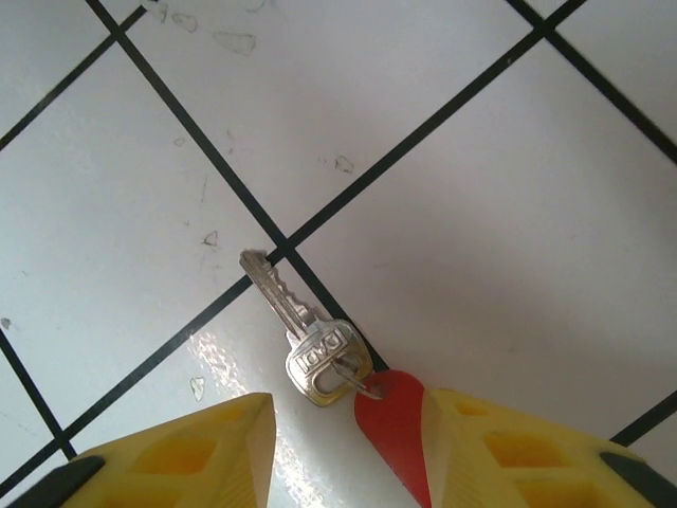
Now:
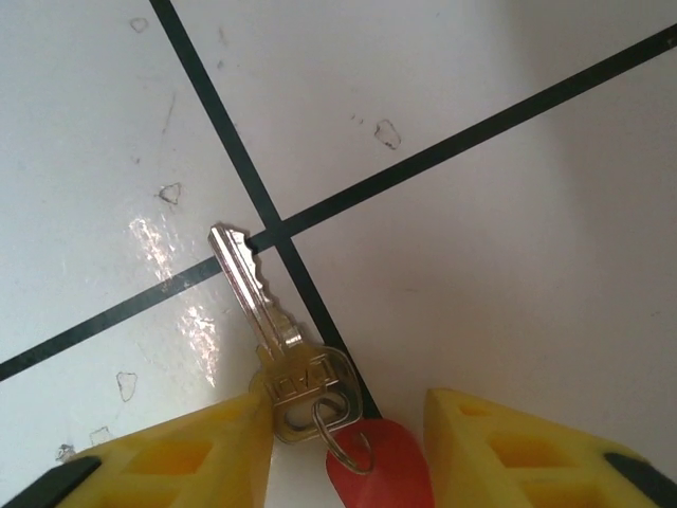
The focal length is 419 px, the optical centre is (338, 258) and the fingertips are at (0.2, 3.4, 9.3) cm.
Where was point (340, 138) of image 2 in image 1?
[313, 175]
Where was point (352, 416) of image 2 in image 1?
[364, 370]
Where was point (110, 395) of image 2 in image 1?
[187, 398]
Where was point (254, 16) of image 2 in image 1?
[247, 118]
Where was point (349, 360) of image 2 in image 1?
[355, 328]
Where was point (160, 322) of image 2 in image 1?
[215, 332]
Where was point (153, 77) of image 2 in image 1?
[191, 170]
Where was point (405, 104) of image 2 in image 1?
[351, 143]
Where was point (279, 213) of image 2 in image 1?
[284, 234]
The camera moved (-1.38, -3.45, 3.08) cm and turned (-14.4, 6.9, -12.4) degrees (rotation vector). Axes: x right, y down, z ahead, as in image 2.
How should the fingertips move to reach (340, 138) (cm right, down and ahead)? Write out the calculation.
Same point in image 1: (313, 175)
Lens distortion: small
Corrected for the turn = (313, 175) rotated by (14.4, -6.9, 12.4) degrees = (290, 46)
Disparity in y = 46 - 138 = -92 px
Pixels from centre = 46 - 258 = -212 px
Depth = (focal length × move down - pixels from centre × move ahead) / disparity = (419 × (-3.45) - (-212) × 3.08) / (-92) = (-1445.55 - (-652.96)) / (-92) = -792.59 / (-92) = 8.6 cm
Right of the camera = (x - centre x) × depth / focal length = (340 - 338) × 8.6 / 419 = 0.0 cm
Down from the camera = (y - centre y) × depth / focal length = (138 - 258) × 8.6 / 419 = -2.5 cm
Offset = (right, down, depth) - fingertips = (0.0, -2.5, 8.6) - (0.2, 3.4, 9.3) = (-0.2, -5.9, -0.7) cm
Would closing now pinch that exact spot? no
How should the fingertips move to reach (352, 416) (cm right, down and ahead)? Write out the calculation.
Same point in image 1: (364, 370)
Lens distortion: small
Corrected for the turn = (364, 370) rotated by (14.4, -6.9, 12.4) degrees = (301, 260)
Disparity in y = 260 - 416 = -156 px
Pixels from centre = 260 - 258 = 2 px
Depth = (focal length × move down - pixels from centre × move ahead) / disparity = (419 × (-3.45) - 2 × 3.08) / (-156) = (-1445.55 - 6.16) / (-156) = -1451.71 / (-156) = 9.3 cm
Right of the camera = (x - centre x) × depth / focal length = (352 - 338) × 9.3 / 419 = 0.3 cm
Down from the camera = (y - centre y) × depth / focal length = (416 - 258) × 9.3 / 419 = 3.5 cm
Offset = (right, down, depth) - fingertips = (0.3, 3.5, 9.3) - (0.2, 3.4, 9.3) = (0.1, 0.1, 0.0) cm
Would closing now pinch that exact spot? yes
